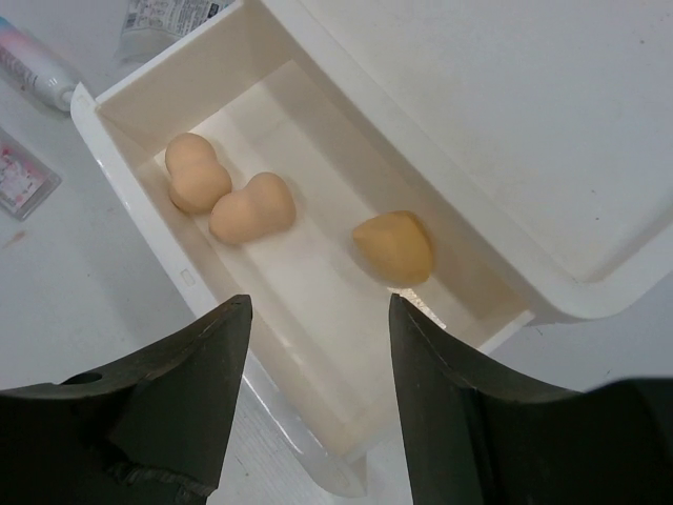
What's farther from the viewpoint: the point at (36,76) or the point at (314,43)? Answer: point at (36,76)
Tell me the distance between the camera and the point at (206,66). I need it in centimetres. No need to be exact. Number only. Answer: 26
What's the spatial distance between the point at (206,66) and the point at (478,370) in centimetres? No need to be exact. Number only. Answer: 25
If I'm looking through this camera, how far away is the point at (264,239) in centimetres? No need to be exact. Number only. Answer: 28
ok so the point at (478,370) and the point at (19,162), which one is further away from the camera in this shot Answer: point at (19,162)
